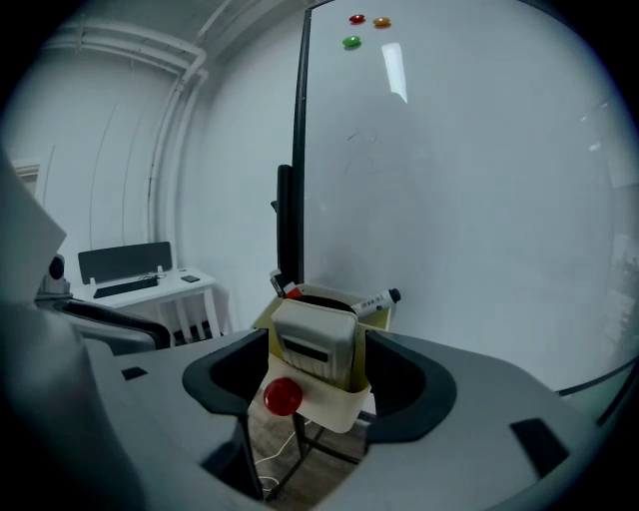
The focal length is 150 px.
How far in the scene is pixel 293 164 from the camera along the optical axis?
18.7 cm

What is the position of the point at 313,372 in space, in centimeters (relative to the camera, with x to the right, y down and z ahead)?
(-0.3, 8.3, 9.3)

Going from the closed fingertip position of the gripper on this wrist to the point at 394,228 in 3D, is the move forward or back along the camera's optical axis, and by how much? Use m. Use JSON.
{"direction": "forward", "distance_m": 0.033}

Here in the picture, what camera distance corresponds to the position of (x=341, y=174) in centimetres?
15.9

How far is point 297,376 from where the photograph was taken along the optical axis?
0.098 m

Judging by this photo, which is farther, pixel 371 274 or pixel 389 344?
pixel 371 274

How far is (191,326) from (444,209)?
1.947 metres

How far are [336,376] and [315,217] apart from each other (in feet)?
0.538

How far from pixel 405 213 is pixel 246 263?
0.882 m

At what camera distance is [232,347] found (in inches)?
2.32

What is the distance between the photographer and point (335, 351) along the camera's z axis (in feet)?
0.266

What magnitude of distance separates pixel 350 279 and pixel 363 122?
18.5 cm

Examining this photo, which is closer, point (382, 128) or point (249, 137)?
point (382, 128)

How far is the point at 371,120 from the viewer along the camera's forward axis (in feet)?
0.427

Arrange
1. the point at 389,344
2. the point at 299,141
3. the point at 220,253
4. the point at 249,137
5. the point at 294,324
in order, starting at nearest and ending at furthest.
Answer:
the point at 389,344, the point at 294,324, the point at 299,141, the point at 249,137, the point at 220,253

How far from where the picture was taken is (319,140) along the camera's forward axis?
0.166 meters

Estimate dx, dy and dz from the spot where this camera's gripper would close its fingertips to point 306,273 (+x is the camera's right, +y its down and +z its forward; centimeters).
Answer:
(-0.8, -3.0, 9.5)

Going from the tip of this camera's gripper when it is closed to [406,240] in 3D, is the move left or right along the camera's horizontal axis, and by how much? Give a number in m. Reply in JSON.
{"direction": "right", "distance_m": 0.095}

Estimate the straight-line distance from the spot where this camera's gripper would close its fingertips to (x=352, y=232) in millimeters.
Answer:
108

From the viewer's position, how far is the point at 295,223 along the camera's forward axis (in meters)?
0.195

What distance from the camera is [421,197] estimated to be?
0.400 ft

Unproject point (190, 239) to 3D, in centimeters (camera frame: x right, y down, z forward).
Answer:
(-122.2, -17.6, 120.6)

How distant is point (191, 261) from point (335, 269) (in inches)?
64.09

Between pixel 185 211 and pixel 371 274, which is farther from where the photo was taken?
pixel 185 211

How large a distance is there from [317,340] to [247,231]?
84.9cm

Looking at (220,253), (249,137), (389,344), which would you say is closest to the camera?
(389,344)

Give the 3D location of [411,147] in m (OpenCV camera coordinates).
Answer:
(0.095, -0.110, 0.117)
